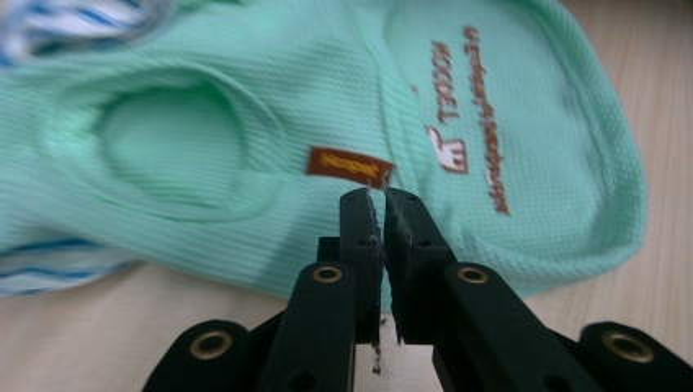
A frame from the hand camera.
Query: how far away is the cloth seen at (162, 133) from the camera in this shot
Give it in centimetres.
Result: ~11.8 centimeters
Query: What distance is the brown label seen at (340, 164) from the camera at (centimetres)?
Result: ~12.1 centimeters
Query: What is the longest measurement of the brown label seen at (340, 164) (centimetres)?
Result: ~2.8 centimeters
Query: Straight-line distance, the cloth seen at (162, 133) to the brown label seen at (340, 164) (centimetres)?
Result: ~6.0 centimeters
